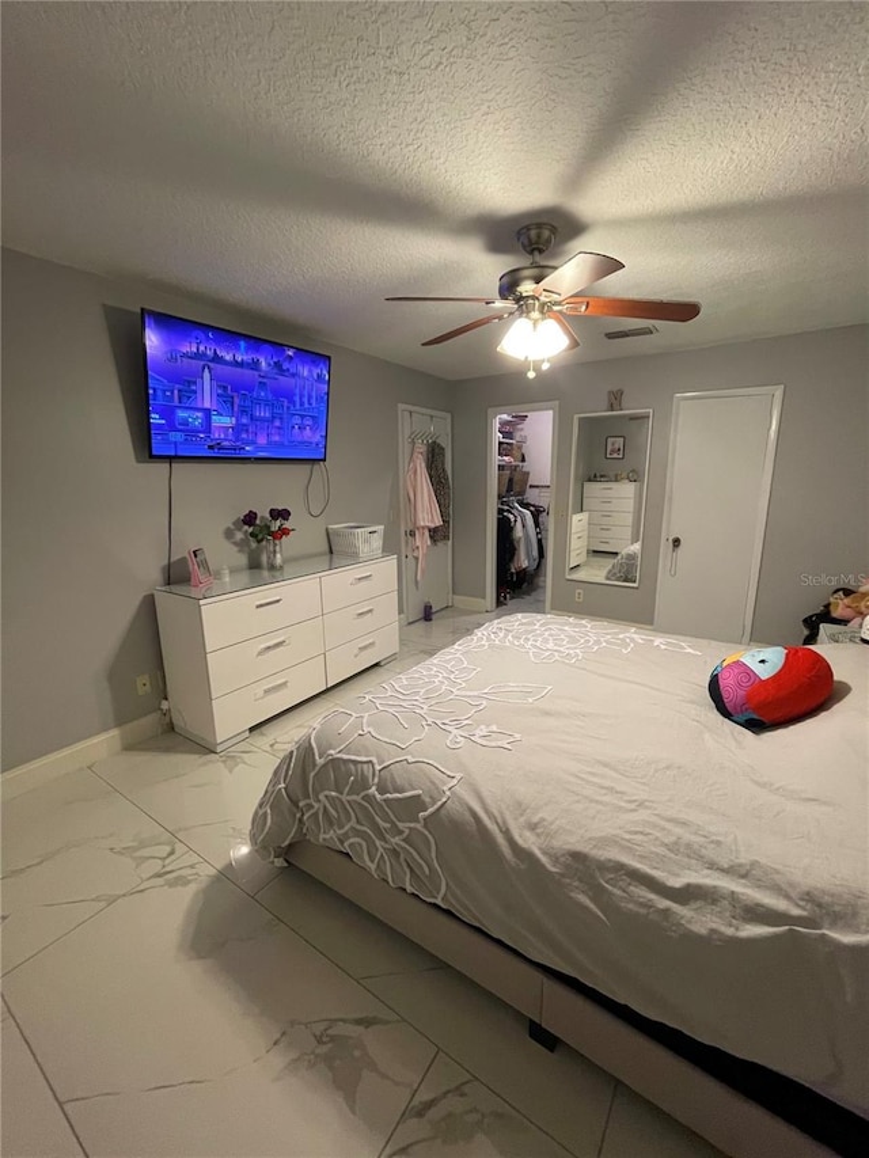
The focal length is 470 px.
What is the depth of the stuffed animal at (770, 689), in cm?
145.5
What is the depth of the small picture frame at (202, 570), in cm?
255.9
